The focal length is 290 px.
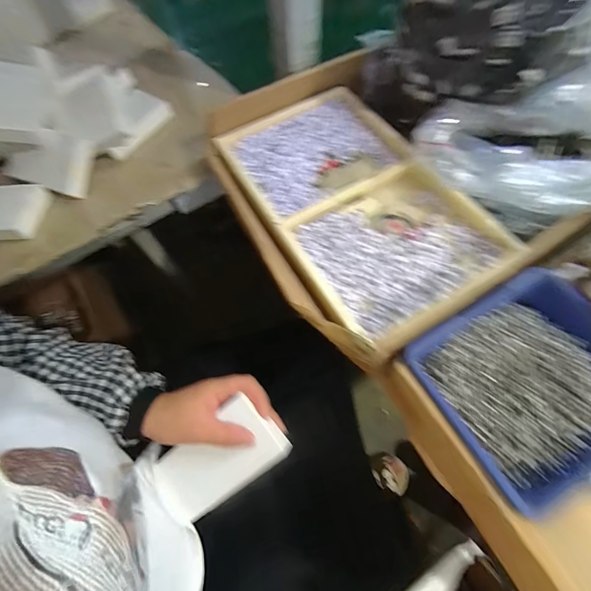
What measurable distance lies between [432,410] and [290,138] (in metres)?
0.338

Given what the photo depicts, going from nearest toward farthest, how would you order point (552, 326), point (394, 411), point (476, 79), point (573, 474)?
point (573, 474) < point (552, 326) < point (476, 79) < point (394, 411)

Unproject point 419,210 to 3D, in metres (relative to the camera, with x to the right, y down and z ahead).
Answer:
(0.142, -0.098, 0.338)

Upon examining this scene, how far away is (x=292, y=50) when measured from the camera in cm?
37.4

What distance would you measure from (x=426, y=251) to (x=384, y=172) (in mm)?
109

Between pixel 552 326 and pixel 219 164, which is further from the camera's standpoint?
pixel 219 164

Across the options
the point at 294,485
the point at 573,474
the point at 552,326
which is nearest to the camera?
the point at 573,474

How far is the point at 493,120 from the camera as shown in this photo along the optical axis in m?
0.330

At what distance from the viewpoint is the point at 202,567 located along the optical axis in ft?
0.992

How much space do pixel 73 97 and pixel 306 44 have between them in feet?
1.048

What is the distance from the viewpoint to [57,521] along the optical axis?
18.2 centimetres

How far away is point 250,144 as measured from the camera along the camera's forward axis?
380 mm

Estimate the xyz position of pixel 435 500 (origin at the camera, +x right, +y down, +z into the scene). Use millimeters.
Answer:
(370, 542, 777)

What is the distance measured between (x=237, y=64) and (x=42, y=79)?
0.326 m

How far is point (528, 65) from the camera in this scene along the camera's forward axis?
294 millimetres

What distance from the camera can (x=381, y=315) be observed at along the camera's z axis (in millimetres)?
283

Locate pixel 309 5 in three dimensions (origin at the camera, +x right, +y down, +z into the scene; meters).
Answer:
(0.015, -0.322, 0.327)

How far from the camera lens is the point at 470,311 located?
0.764ft

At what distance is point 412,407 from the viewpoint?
8.85 inches

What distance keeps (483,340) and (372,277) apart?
0.363 feet

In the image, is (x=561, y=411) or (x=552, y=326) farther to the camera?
(x=552, y=326)

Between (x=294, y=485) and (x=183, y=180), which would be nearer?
(x=183, y=180)

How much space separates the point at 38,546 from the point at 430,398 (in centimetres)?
26.3
